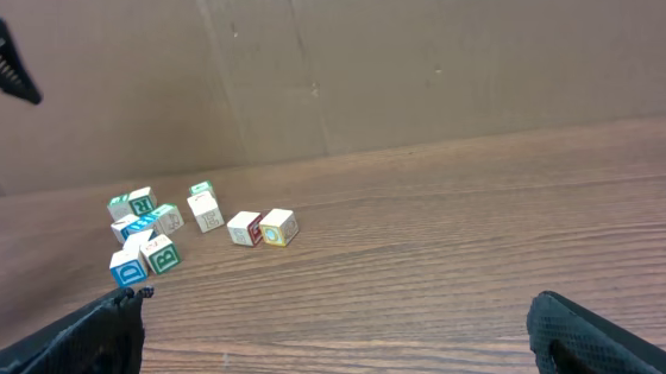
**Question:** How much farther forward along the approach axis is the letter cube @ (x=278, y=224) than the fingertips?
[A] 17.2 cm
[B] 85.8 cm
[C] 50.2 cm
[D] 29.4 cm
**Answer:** D

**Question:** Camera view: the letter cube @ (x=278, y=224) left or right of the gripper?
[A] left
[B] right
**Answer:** A

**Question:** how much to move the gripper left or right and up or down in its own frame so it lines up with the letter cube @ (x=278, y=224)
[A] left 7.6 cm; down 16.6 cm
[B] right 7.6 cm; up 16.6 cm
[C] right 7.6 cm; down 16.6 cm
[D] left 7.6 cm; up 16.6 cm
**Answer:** A

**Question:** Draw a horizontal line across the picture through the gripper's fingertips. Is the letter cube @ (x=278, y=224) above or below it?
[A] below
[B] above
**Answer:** B

